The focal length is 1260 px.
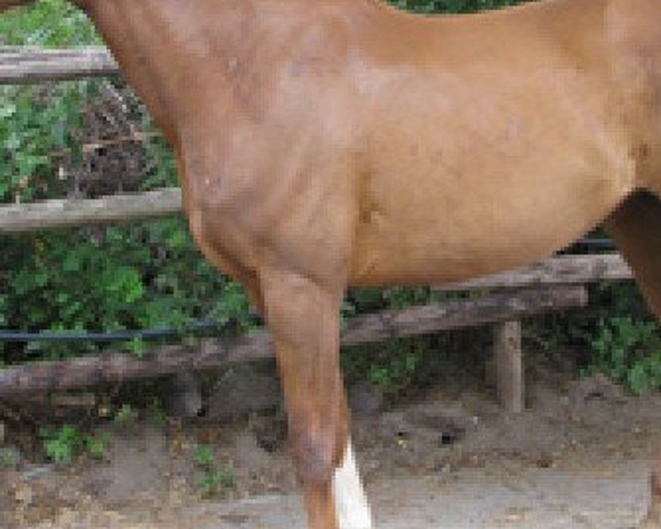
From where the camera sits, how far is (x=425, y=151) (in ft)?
12.2

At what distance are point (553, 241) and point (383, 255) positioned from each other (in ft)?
1.83

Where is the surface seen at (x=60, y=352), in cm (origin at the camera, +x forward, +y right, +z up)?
(510, -108, -35)

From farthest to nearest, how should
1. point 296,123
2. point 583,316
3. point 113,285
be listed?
1. point 583,316
2. point 113,285
3. point 296,123

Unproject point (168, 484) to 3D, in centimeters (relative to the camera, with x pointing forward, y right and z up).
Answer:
(501, -64, -86)

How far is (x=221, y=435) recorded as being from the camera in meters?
5.31

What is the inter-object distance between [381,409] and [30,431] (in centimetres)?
149

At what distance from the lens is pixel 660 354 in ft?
19.2

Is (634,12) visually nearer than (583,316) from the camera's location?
Yes

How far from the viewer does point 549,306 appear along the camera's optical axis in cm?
539

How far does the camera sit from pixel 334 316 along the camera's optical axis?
364 centimetres

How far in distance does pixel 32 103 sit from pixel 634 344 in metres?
2.93

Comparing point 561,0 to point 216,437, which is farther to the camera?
point 216,437

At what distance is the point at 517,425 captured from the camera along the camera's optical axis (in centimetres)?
554

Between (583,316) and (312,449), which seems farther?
(583,316)

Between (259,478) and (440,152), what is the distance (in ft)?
6.25

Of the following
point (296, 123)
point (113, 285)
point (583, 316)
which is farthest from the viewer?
point (583, 316)

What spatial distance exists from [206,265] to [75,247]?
52 centimetres

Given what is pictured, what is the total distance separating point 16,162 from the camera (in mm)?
4947

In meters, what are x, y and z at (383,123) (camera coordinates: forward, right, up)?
(3.67, 0.16, 0.41)

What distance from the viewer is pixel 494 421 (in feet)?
18.2

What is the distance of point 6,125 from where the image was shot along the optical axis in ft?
16.7

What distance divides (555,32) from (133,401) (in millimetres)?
2433
